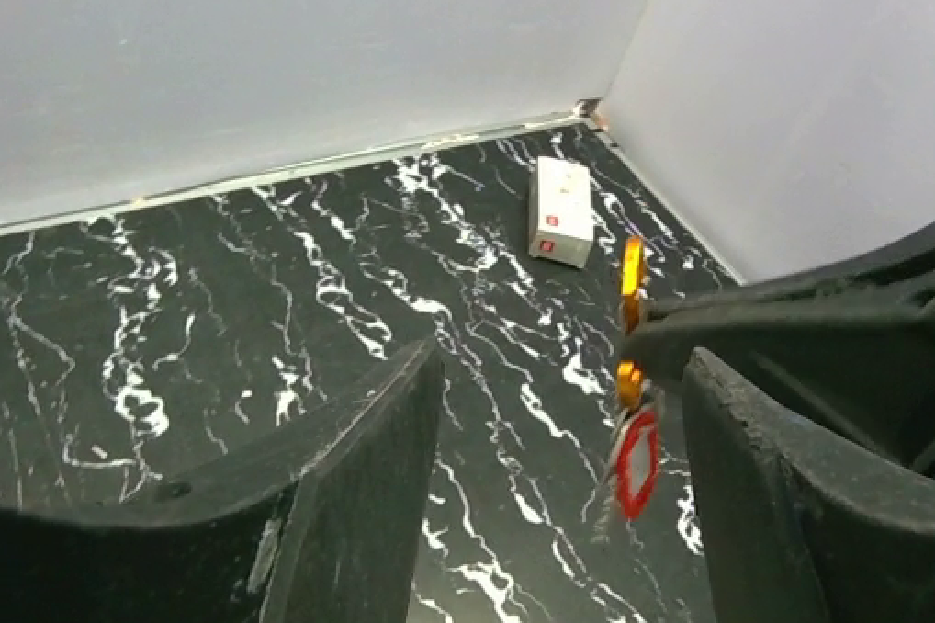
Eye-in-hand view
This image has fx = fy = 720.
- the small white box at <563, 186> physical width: 6.1 cm.
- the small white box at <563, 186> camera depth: 70.9 cm.
